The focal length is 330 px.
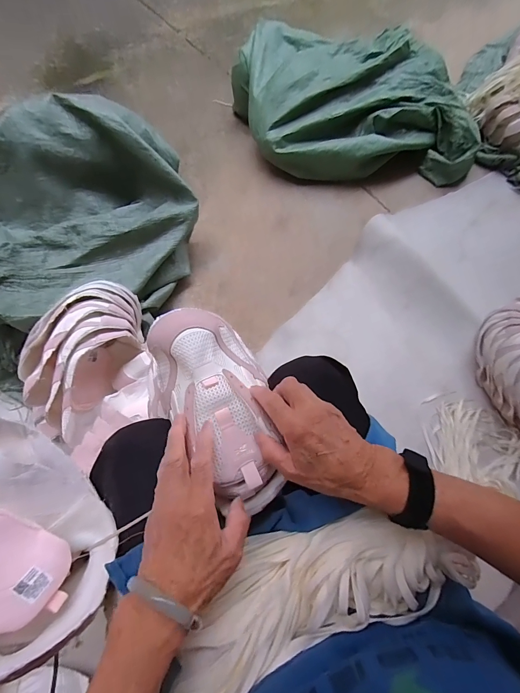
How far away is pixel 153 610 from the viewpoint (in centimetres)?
24.1

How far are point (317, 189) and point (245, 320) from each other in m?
0.565

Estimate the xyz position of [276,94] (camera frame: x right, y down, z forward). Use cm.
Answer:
(5.2, -80.6, 105.1)

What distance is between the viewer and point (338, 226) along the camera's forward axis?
102.5cm

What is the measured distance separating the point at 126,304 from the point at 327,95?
38.54 inches

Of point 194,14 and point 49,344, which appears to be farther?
point 194,14

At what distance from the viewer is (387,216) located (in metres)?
1.156

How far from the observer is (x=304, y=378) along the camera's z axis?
431mm

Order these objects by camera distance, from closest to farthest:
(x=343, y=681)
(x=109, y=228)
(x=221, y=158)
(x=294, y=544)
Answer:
(x=343, y=681), (x=294, y=544), (x=109, y=228), (x=221, y=158)

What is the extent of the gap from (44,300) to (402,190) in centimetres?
126.6

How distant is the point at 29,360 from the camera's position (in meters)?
0.577

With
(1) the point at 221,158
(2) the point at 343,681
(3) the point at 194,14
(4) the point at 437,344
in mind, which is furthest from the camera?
(3) the point at 194,14

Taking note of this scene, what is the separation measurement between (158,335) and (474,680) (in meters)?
0.376

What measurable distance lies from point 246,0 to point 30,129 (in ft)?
5.852

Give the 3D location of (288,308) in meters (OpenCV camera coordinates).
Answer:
(0.082, -0.110, 0.954)

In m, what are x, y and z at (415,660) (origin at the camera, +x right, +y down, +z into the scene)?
(0.116, 0.235, 0.246)

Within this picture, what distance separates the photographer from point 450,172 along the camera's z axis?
1.189 meters

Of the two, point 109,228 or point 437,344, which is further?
point 437,344

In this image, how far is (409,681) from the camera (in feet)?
0.742

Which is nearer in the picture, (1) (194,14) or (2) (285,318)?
(2) (285,318)

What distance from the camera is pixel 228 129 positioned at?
1274mm

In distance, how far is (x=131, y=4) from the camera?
5.421 ft

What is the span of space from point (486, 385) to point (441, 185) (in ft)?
2.642
